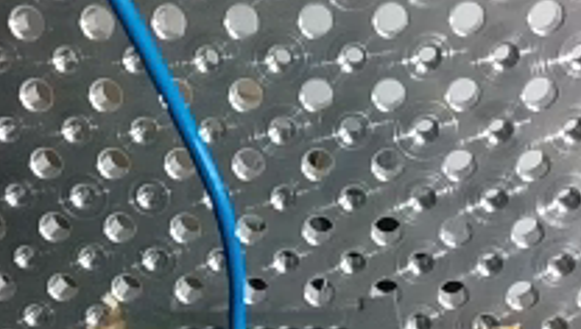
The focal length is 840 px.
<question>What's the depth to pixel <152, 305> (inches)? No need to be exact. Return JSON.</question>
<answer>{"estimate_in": 10}</answer>
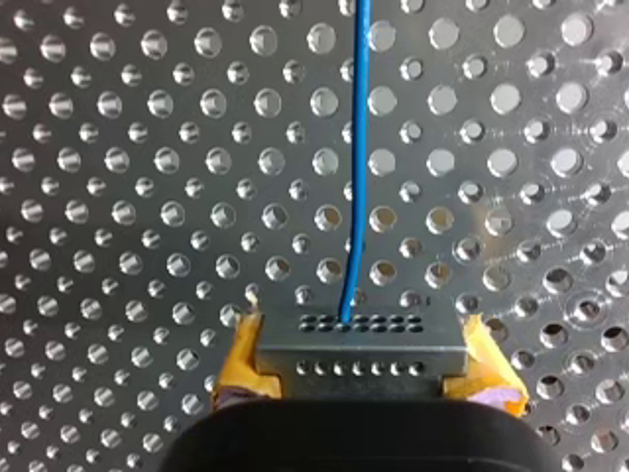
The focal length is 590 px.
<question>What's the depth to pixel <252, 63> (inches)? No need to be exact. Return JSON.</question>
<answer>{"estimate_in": 8}</answer>
